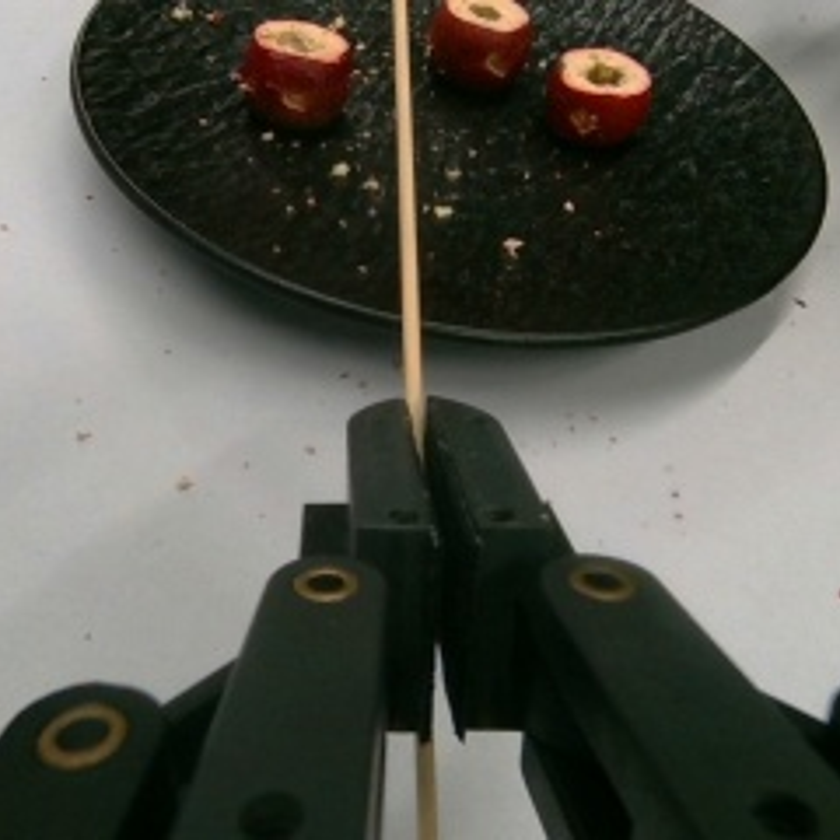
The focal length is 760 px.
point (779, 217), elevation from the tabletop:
2.0 cm
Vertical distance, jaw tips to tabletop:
3.8 cm
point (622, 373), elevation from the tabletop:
0.0 cm
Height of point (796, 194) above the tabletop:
2.1 cm
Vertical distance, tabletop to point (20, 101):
0.0 cm
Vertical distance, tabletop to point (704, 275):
1.9 cm
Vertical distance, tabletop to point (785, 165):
2.0 cm
